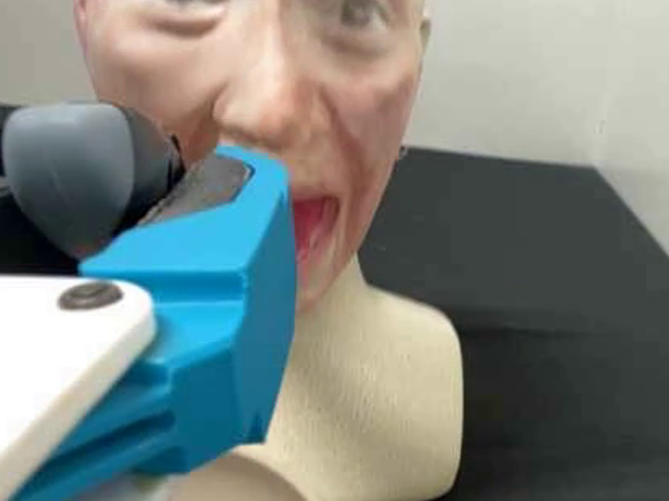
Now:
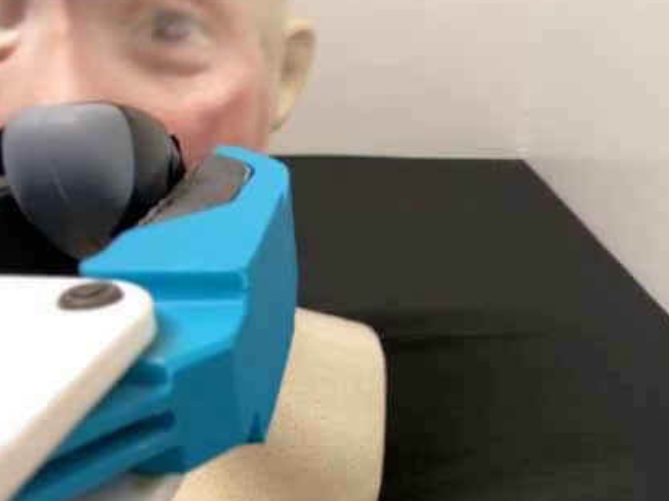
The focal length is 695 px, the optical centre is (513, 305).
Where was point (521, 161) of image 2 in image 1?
[595, 170]
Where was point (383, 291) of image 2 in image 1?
[457, 284]
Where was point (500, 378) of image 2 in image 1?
[566, 376]
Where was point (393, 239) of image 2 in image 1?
[467, 235]
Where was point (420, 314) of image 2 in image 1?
[492, 309]
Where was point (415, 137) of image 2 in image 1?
[493, 138]
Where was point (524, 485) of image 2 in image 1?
[586, 479]
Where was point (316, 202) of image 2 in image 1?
[397, 194]
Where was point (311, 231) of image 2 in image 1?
[392, 221]
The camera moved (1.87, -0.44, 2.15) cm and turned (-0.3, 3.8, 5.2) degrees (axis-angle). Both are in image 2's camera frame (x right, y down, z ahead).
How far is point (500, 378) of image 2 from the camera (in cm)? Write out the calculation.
Same point in image 1: (566, 376)
Lens distortion: small
Corrected for the turn = (566, 376) rotated by (0.3, -3.8, -5.2) degrees = (526, 369)
Disparity in x = 526 - 500 = 26 px
Pixels from centre = 526 - 513 = 13 px
Depth = (focal length * move right - pixels from centre * move ahead) / disparity = (695 * 1.87 - 13 * 2.15) / 26 = (1299.65 - 27.95) / 26 = 1271.7 / 26 = 48.9 cm
